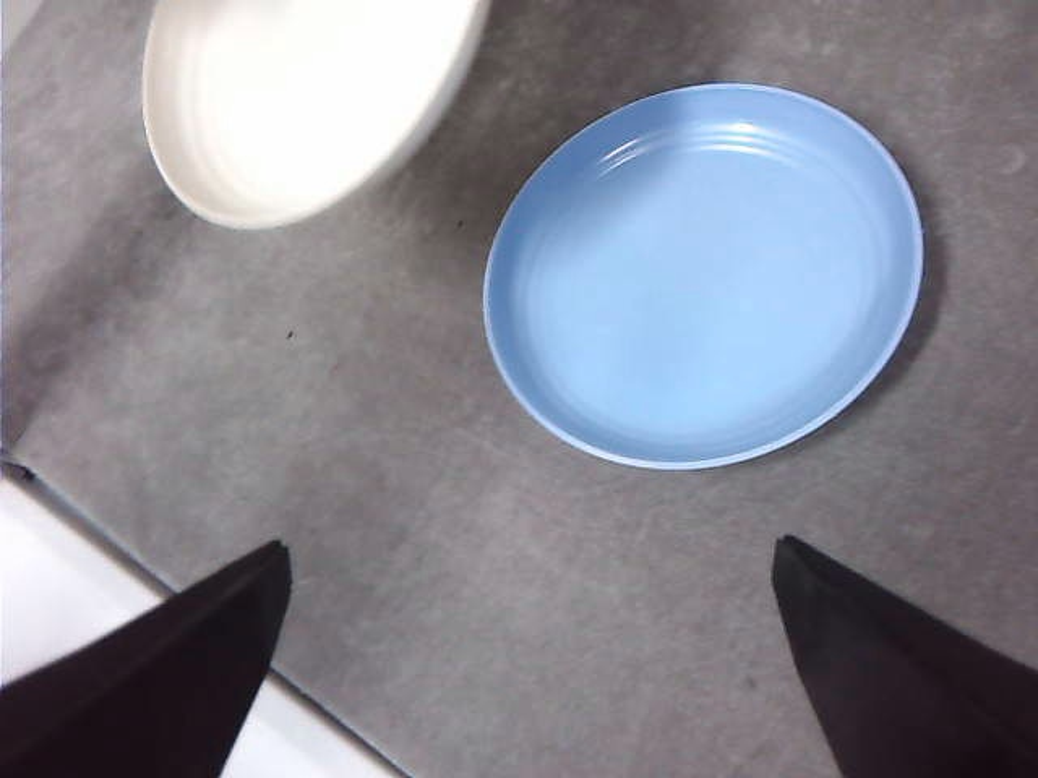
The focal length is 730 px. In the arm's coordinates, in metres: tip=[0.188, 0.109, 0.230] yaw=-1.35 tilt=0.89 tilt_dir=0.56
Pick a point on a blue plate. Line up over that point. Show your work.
Blue plate: at (704, 274)
Spot straight below the gripper: (722, 668)
Gap right in the picture ≈ 0.012 m, ignoring height (the point only appears left of the landing spot because of the viewpoint)
Gap up in the picture ≈ 0.179 m
Picture right, in the arm's axes = (cos(yaw), sin(yaw)) = (cos(-1.35), sin(-1.35)) = (0.219, -0.976)
Picture up, in the arm's axes = (-sin(yaw), cos(yaw)) = (0.976, 0.219)
Move = gap right × picture right + gap up × picture up = 0.012 × (0.219, -0.976) + 0.179 × (0.976, 0.219) = (0.177, 0.027) m
New position = tip + move = (0.188, 0.109) + (0.177, 0.027) = (0.365, 0.136) m
Length of the move = √(0.177² + 0.027²) = 0.179 m
Lined up before the move (within 0.02 m)? 0.179 ≥ 0.02, so no
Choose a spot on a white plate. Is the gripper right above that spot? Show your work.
White plate: at (292, 98)
Spot straight below the gripper: (722, 668)
Gap right in the picture ≈ -0.159 m
Gap up in the picture ≈ 0.250 m
Picture right, in the arm's axes = (cos(yaw), sin(yaw)) = (cos(-1.35), sin(-1.35)) = (0.219, -0.976)
Picture up, in the arm's axes = (-sin(yaw), cos(yaw)) = (0.976, 0.219)
Move = gap right × picture right + gap up × picture up = -0.159 × (0.219, -0.976) + 0.250 × (0.976, 0.219) = (0.209, 0.210) m
New position = tip + move = (0.188, 0.109) + (0.209, 0.210) = (0.397, 0.319) m
Length of the move = √(0.209² + 0.210²) = 0.296 m
Lined up (within 0.02 m)? 0.296 ≥ 0.02, so no
